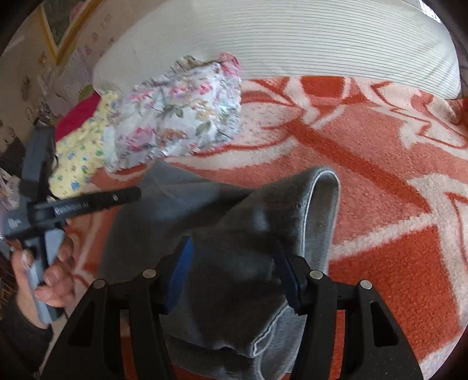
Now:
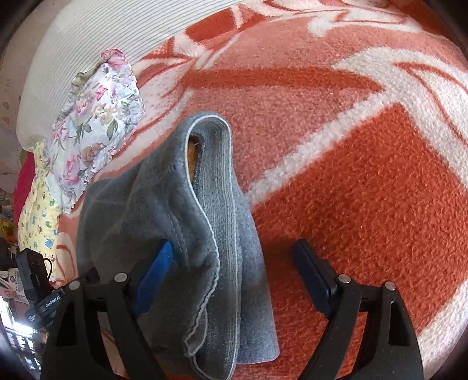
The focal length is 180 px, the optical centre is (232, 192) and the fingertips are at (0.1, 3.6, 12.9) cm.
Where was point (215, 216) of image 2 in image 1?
[310, 254]
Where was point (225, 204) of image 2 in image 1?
[322, 247]
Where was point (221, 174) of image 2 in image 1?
[326, 223]
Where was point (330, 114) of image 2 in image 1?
[395, 218]
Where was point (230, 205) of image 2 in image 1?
[326, 249]
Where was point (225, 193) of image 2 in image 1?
[326, 239]
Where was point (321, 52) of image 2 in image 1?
[403, 164]
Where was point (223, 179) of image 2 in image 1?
[327, 228]
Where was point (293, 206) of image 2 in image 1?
[354, 270]
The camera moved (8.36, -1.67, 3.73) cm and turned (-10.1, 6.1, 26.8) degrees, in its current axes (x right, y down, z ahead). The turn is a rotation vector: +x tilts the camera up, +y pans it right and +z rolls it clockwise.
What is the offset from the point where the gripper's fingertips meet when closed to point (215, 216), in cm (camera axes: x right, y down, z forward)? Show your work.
Same point in image 1: (310, 254)
Lens distortion: too large to triangulate
Depth ≈ 11.1 cm
Right of the camera = (x - centre x) * depth / focal length = (215 - 232) * 11.1 / 180 = -1.0 cm
Down from the camera = (y - centre y) * depth / focal length = (216 - 192) * 11.1 / 180 = 1.5 cm
Offset = (right, down, depth) - fingertips = (-1.0, 1.5, 11.1) - (0.1, 3.6, 12.9) = (-1.1, -2.1, -1.8) cm
Is that point where the fingertips would close? no
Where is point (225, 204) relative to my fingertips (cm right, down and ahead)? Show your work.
Same point in image 1: (322, 247)
Lens distortion: too large to triangulate
Depth ≈ 11.3 cm
Right of the camera = (x - centre x) * depth / focal length = (225 - 232) * 11.3 / 180 = -0.4 cm
Down from the camera = (y - centre y) * depth / focal length = (204 - 192) * 11.3 / 180 = 0.8 cm
Offset = (right, down, depth) - fingertips = (-0.4, 0.8, 11.3) - (0.1, 3.6, 12.9) = (-0.5, -2.8, -1.6) cm
Is that point where the fingertips would close? no
